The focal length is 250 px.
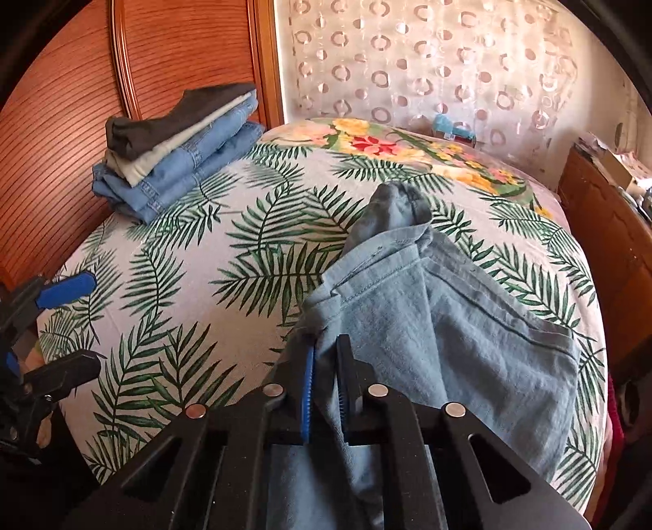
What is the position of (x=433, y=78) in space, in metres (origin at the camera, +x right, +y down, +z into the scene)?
(0.808, -1.486, 1.273)

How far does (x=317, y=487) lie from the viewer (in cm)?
9.3

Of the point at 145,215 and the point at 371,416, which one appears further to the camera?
the point at 145,215

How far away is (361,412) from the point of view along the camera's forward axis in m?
0.07

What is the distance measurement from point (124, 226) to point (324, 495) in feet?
1.15

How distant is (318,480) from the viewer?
0.313 feet

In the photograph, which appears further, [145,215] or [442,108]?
[442,108]

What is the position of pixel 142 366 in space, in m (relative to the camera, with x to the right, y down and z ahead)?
(-0.121, 0.053, 0.141)

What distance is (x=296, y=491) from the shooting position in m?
0.09

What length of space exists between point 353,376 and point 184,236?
0.22 metres

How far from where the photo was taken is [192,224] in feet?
0.79

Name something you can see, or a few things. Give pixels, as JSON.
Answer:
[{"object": "grey-blue pants", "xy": [428, 326]}]

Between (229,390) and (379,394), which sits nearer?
(379,394)

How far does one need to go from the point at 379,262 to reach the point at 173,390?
145mm

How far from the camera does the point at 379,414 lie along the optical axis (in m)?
0.07

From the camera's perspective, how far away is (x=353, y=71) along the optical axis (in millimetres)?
1480

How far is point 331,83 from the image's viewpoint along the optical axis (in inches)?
63.31
